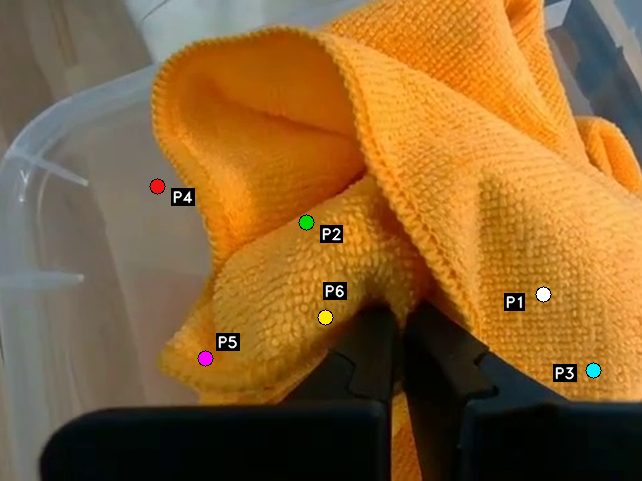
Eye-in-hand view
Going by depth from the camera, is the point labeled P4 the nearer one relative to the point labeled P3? No
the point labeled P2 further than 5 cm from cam Yes
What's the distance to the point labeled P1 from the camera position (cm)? About 10 cm
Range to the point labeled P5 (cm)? About 11 cm
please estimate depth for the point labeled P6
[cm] About 10 cm
